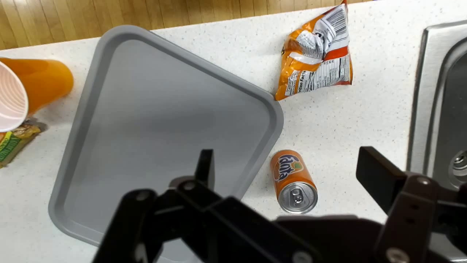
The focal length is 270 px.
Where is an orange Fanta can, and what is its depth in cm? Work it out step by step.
Pixel: (292, 171)
Edges: (274, 185), (311, 178)
Span in pixels = √((311 − 274)² + (185 − 178)²) = 38 px
Real span ≈ 5.2 cm
Distance = focal length × real span / span in pixels = 270 × 5.2 / 38 = 36.9 cm
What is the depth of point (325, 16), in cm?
35.2
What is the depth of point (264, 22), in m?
0.385
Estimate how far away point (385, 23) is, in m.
0.382
